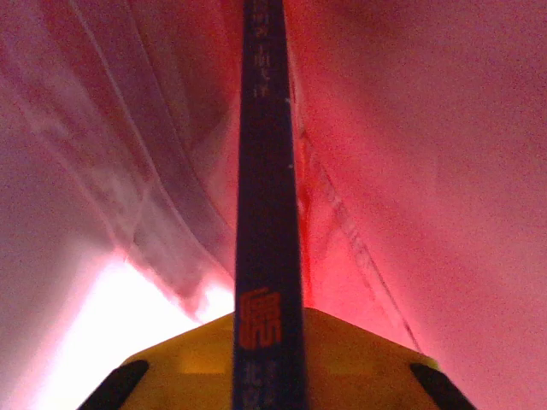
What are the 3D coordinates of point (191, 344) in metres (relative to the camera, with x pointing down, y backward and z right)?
(0.030, -0.071, -0.017)

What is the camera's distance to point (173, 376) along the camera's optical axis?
0.060m

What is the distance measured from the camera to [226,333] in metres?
0.074

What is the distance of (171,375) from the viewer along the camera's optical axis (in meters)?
0.061

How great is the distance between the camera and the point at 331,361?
64 mm

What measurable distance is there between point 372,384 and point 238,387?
0.023 meters

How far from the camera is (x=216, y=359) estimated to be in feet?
0.230

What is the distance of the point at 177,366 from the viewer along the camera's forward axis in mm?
68

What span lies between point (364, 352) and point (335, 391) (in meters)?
0.018

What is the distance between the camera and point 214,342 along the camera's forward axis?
72 mm

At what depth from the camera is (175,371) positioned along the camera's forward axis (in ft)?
0.214

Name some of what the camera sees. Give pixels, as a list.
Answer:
- thin dark blue book [267,189]

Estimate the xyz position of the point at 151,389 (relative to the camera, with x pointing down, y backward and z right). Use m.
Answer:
(0.032, -0.057, -0.021)
